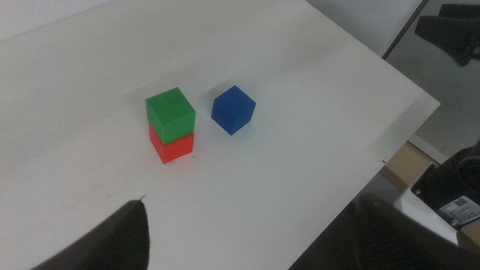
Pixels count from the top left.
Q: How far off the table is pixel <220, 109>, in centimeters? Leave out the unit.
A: 4.0
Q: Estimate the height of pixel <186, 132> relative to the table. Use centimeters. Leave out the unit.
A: 6.3
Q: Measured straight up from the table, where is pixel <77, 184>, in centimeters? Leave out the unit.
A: 0.0
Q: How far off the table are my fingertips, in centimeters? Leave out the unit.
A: 36.1
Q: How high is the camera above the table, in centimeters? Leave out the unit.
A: 47.4
